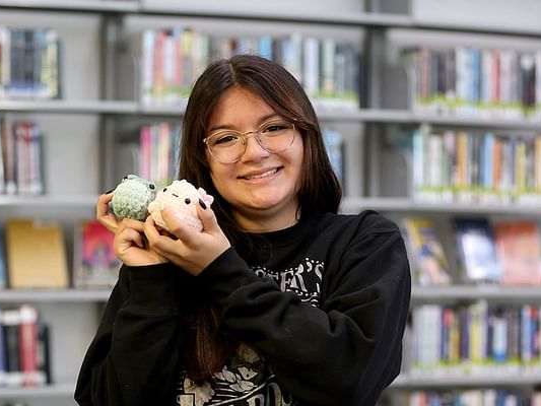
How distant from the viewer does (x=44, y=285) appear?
363 cm

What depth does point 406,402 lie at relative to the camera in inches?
157

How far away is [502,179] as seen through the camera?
4.04 meters

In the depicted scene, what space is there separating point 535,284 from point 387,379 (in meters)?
3.03

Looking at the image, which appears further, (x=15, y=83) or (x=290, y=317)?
(x=15, y=83)

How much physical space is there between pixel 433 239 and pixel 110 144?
1249mm

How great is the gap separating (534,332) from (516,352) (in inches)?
4.2

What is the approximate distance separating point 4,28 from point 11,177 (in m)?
0.49

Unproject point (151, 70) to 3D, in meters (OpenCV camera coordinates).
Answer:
(-0.40, -0.45, 3.66)

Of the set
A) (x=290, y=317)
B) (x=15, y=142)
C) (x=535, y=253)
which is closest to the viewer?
(x=290, y=317)

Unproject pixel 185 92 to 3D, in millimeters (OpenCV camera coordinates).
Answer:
(-287, -370, 3654)

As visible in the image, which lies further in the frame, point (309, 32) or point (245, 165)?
point (309, 32)

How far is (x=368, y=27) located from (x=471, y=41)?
47 cm

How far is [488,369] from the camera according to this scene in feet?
13.2

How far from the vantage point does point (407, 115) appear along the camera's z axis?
12.8ft

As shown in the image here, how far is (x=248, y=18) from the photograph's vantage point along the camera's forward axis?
3867 mm

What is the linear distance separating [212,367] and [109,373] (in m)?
0.12

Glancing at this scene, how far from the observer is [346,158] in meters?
4.08

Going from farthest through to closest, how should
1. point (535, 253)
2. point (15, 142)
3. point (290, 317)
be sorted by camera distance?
point (535, 253), point (15, 142), point (290, 317)

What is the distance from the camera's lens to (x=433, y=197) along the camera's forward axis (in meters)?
3.93

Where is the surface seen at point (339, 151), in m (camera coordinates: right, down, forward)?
(0.24, -0.18, 3.84)

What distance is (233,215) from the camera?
4.28 feet

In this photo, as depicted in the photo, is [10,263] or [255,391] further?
[10,263]
